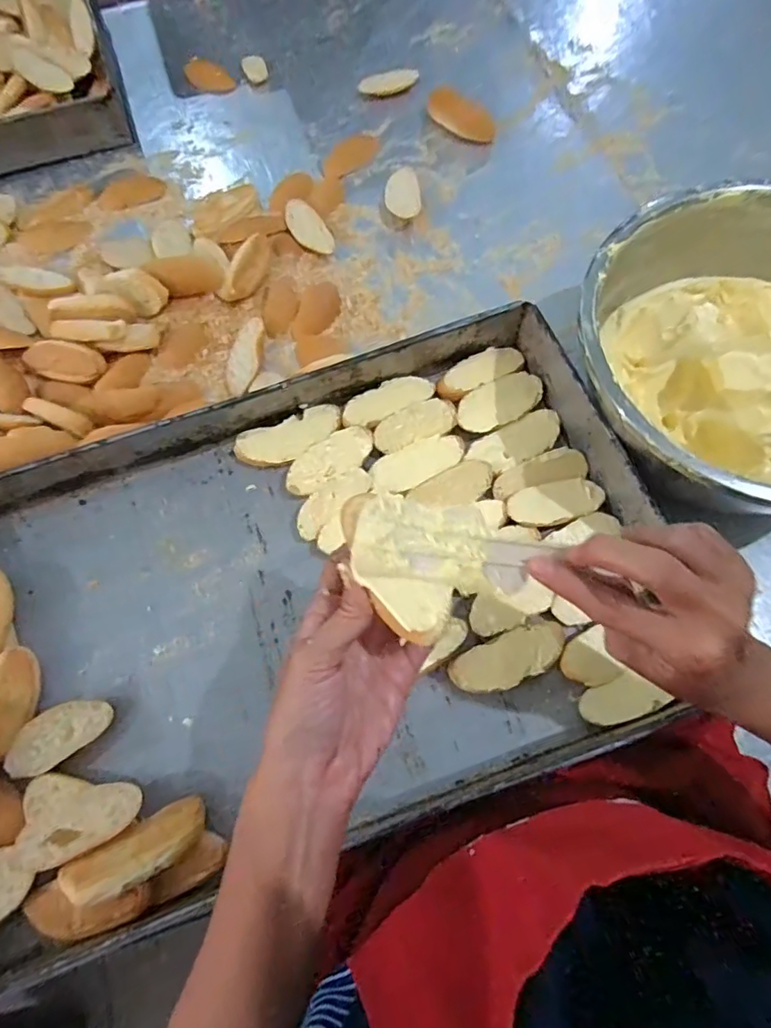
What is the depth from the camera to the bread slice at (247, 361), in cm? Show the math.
Edge pixels: (254, 317), (236, 396)
Physical size across the line of sight ~ 8.4 cm
Apparent size = sqrt((254 - 236)**2 + (396 - 317)**2) = 81 px
Focal length ~ 540 px
Distance = focal length * physical size / apparent size = 540 * 8.4 / 81 = 56.0 cm
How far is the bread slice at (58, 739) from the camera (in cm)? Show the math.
Edge pixels: (5, 771), (107, 701)
Physical size across the line of sight ~ 9.7 cm
Apparent size = sqrt((107 - 5)**2 + (771 - 701)**2) = 124 px
Distance = focal length * physical size / apparent size = 540 * 9.7 / 124 = 42.2 cm
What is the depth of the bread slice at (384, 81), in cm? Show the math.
Edge pixels: (357, 91), (419, 77)
Physical size across the line of sight ~ 8.2 cm
Apparent size = sqrt((419 - 357)**2 + (91 - 77)**2) = 64 px
Distance = focal length * physical size / apparent size = 540 * 8.2 / 64 = 69.2 cm
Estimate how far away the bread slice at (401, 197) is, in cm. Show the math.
Edge pixels: (405, 166), (405, 221)
Physical size across the line of sight ~ 6.3 cm
Apparent size = 221 - 166 = 55 px
Distance = focal length * physical size / apparent size = 540 * 6.3 / 55 = 61.9 cm
